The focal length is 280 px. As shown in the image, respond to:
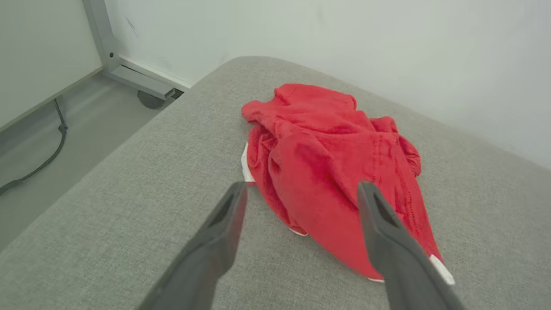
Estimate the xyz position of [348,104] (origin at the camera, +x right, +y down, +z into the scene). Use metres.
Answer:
(0.069, -0.048, 0.263)

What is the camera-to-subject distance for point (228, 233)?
85mm

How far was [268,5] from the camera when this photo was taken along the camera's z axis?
521mm

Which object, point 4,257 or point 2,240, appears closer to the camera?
point 4,257

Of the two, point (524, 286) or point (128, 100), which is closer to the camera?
point (524, 286)

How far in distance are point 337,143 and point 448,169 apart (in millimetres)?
167

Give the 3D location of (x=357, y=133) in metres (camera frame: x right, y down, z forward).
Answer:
(0.066, -0.018, 0.222)

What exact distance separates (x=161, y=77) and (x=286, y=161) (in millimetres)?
687

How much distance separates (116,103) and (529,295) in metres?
0.914

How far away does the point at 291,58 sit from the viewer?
1.870 ft

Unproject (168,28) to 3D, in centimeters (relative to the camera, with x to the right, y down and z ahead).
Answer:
(-24.3, -28.7, 64.7)

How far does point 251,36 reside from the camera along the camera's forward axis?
57.6cm

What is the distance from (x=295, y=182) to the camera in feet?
0.600

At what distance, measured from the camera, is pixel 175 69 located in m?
0.723

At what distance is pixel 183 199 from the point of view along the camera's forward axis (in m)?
0.238

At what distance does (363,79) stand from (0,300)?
1.815 feet

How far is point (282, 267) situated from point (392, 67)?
1.426 feet

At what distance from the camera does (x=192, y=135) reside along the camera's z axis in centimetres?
29.2

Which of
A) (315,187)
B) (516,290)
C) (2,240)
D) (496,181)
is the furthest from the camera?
(2,240)

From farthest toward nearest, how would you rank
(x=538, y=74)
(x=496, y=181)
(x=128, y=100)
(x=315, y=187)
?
(x=128, y=100) > (x=538, y=74) > (x=496, y=181) > (x=315, y=187)

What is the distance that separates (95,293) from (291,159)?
15.7 centimetres

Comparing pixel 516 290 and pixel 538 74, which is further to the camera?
pixel 538 74

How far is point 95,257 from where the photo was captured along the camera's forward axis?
0.202 meters
